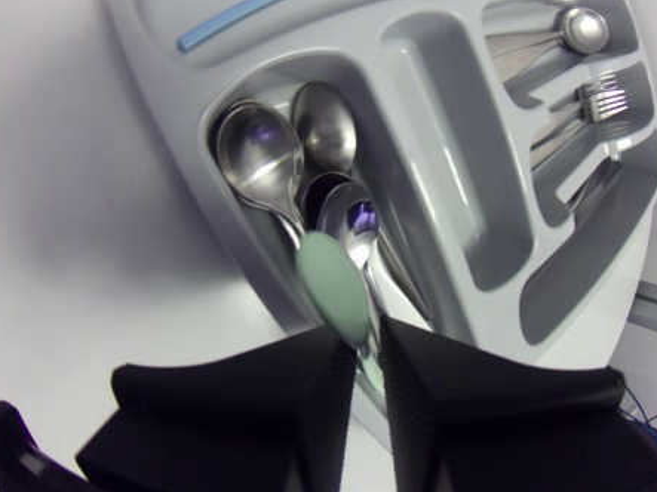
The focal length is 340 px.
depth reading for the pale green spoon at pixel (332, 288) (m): 0.084
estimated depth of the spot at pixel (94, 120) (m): 0.106
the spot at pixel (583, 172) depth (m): 0.185
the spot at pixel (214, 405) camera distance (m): 0.039
